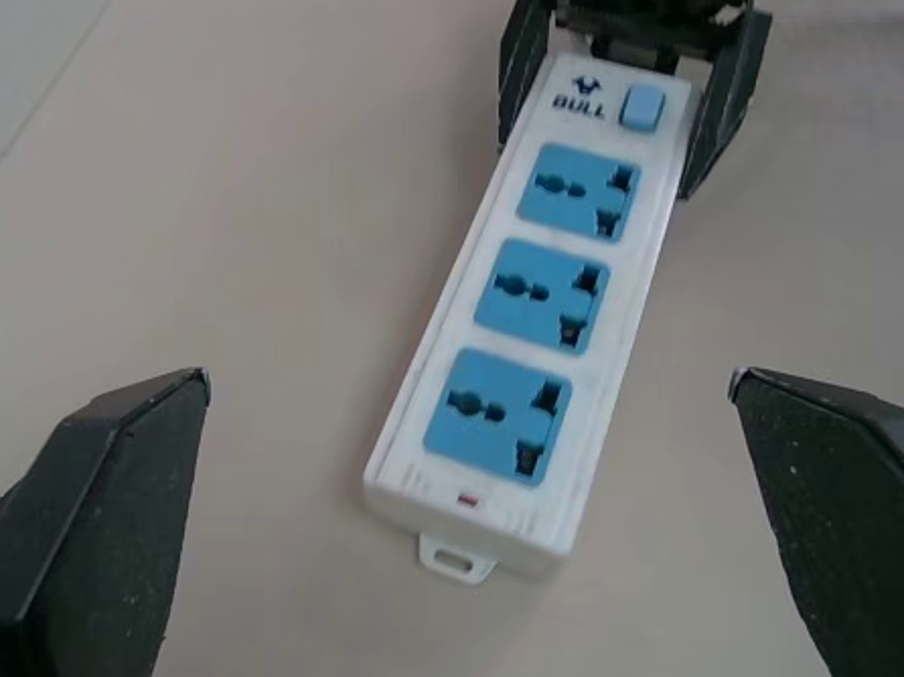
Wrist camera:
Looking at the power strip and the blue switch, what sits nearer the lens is the power strip.
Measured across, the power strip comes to 6 centimeters.
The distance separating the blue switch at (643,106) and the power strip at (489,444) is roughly 13 centimeters.
